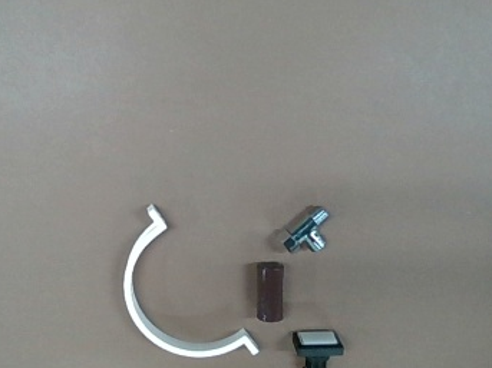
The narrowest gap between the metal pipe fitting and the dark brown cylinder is 1.8 centimeters.
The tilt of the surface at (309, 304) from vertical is 90 degrees.
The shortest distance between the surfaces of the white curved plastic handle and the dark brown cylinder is 2.2 centimeters.
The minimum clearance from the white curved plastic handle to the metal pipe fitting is 9.5 centimeters.
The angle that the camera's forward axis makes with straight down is 10 degrees.
